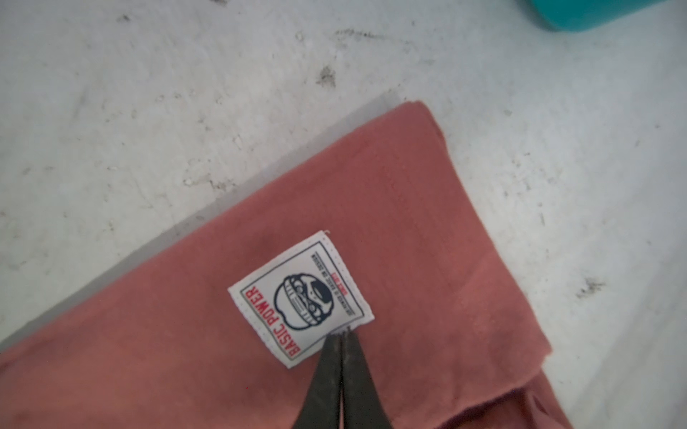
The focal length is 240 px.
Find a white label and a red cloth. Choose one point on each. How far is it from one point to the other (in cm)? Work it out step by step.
White label: pixel (299, 300), depth ≈ 9.1 cm
Red cloth: pixel (156, 356), depth ≈ 9.1 cm
Gap in the image plane ≈ 5.7 cm
Depth gap = 9.1 - 9.1 = 0.0 cm
Distance = sqrt(gap in the image plane^2 + depth gap^2) = sqrt(5.7^2 + 0.0^2) = 5.7 cm
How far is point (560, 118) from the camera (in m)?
0.108
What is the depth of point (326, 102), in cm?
10.2
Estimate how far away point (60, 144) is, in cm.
9.7
